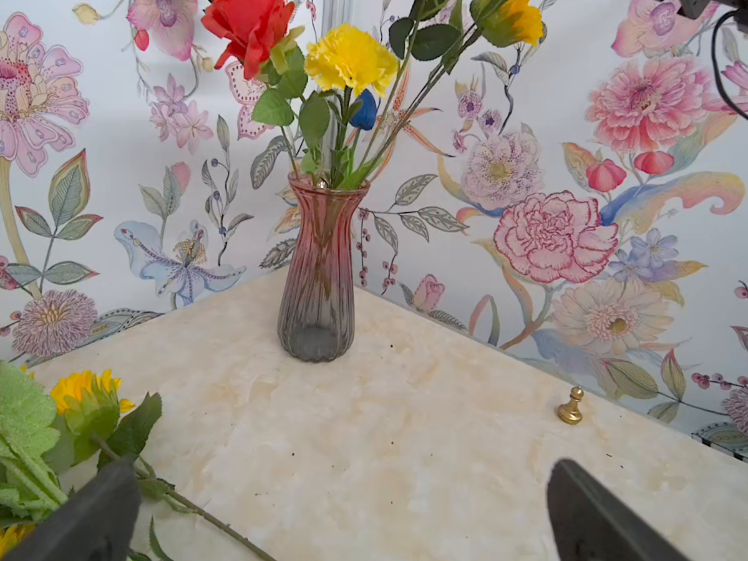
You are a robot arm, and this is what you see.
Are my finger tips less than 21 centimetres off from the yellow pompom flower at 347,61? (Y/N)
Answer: N
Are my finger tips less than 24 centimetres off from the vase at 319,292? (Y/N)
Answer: N
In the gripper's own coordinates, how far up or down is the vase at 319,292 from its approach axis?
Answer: down by 18.8 centimetres
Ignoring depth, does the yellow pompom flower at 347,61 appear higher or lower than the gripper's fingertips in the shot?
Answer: higher
